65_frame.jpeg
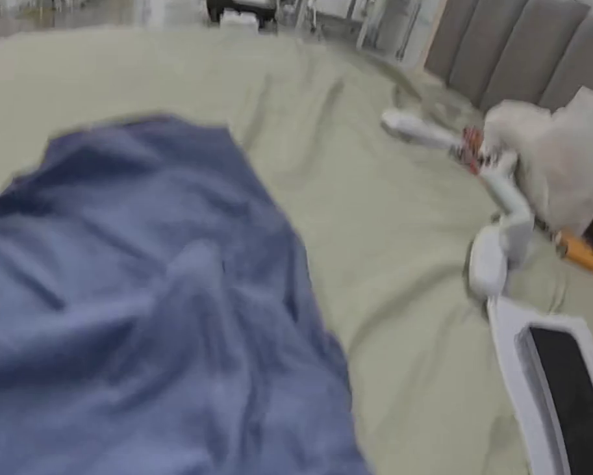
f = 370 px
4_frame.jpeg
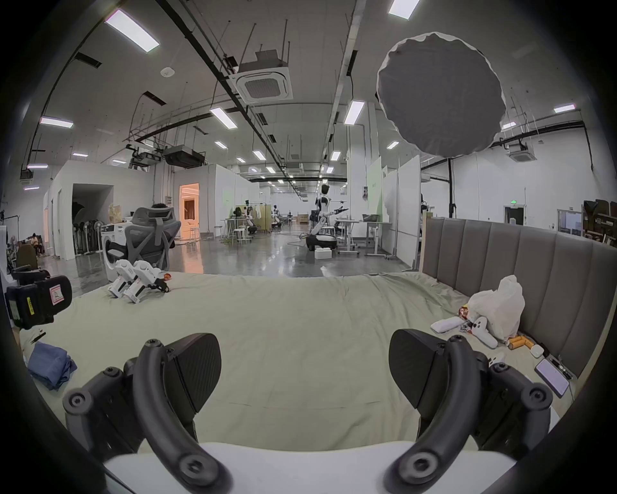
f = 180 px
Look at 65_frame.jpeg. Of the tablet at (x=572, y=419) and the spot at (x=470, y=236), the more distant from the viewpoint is the spot at (x=470, y=236).
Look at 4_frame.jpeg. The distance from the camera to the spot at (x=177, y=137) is 196 in.
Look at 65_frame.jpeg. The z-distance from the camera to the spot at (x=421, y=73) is 36 in.
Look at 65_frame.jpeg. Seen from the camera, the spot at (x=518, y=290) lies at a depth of 13 in.
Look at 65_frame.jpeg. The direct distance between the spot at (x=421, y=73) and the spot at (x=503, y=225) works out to 29 in.
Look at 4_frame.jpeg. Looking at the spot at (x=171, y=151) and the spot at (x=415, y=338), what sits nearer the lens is the spot at (x=415, y=338).
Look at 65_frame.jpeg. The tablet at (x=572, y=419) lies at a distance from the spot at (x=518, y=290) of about 6 in.
